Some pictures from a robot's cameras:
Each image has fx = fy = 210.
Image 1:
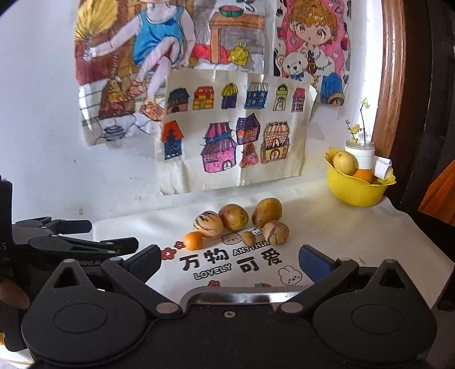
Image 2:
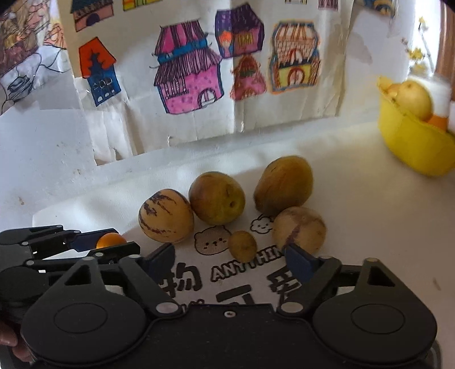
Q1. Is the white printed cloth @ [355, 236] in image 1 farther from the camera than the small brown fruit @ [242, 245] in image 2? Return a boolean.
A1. true

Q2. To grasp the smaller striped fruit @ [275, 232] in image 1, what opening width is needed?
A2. approx. 50 millimeters

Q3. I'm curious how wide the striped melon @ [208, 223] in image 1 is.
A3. approx. 55 millimeters

